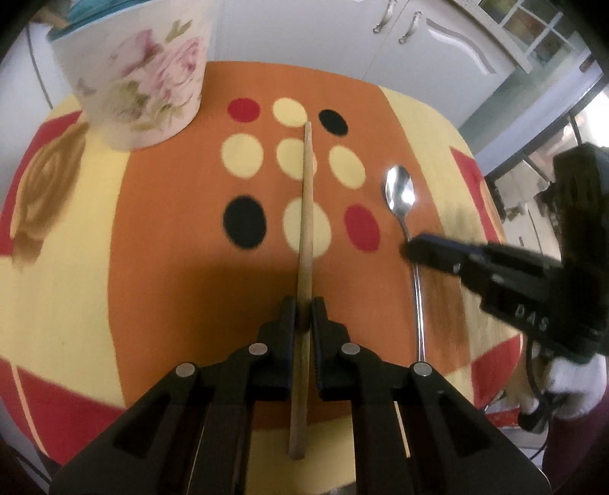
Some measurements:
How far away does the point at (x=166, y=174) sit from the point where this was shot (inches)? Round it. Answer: It's roughly 5 inches from the lens.
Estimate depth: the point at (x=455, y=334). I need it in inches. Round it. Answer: Close to 6 inches.
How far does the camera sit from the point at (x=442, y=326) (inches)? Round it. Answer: The point at (x=442, y=326) sits about 6 inches away.
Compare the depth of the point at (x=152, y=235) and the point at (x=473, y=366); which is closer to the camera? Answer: The point at (x=152, y=235) is closest.
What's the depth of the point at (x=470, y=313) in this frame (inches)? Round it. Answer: About 6 inches.
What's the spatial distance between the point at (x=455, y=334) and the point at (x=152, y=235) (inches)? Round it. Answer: Just about 9 inches.
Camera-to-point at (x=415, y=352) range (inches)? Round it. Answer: Around 5 inches.
